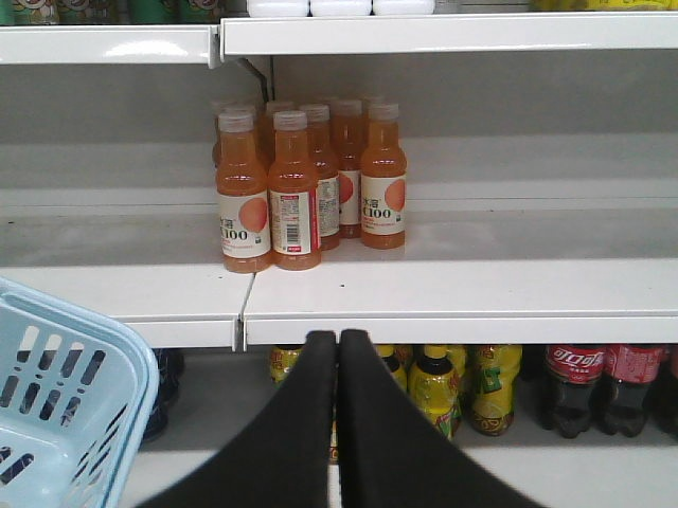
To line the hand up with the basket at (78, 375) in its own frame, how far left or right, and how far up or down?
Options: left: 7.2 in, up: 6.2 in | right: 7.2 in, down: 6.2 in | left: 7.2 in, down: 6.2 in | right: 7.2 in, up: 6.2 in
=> left: 7.2 in, down: 6.2 in
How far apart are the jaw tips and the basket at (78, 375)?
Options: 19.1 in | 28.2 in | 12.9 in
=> 12.9 in
